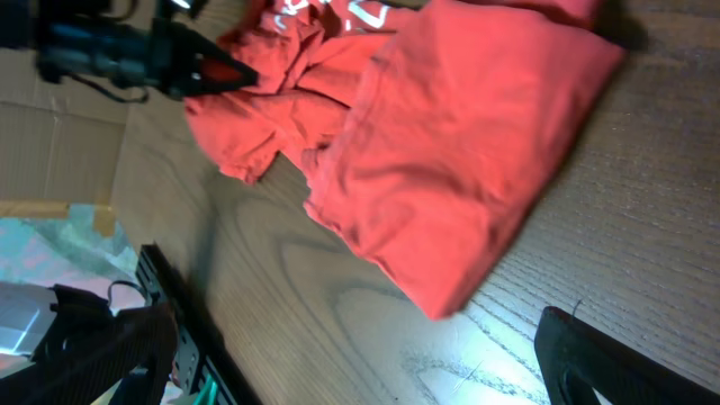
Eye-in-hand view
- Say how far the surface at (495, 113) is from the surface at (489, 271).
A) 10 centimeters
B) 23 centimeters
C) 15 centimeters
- A
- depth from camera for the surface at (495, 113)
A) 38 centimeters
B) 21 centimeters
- B
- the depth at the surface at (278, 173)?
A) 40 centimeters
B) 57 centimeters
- A
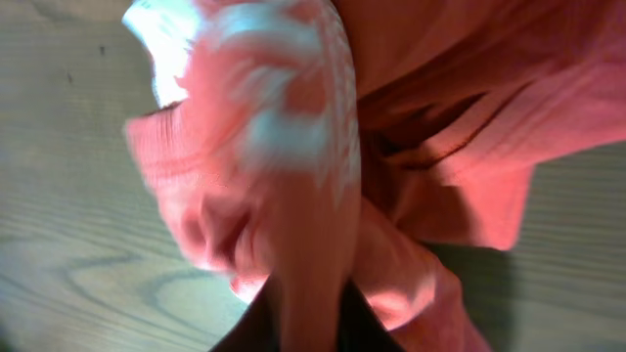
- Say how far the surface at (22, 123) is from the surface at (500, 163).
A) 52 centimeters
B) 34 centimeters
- B
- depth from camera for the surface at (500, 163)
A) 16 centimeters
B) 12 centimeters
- A
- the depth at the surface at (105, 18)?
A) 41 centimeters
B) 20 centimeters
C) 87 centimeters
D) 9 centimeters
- B
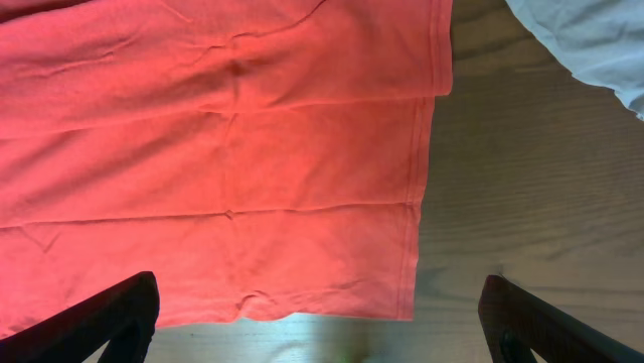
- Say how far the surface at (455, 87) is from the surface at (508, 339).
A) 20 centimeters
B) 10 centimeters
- A
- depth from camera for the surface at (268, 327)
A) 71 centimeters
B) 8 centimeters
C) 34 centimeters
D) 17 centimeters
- C
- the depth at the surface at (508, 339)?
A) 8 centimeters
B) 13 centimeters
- A
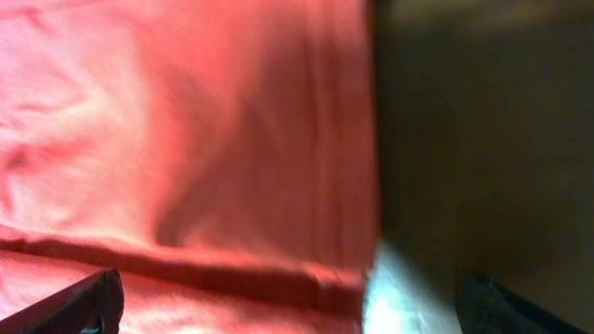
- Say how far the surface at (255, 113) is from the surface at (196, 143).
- 2 centimeters
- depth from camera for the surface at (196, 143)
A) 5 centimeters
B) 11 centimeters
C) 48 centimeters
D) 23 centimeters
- B
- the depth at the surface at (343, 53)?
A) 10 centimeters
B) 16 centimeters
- A
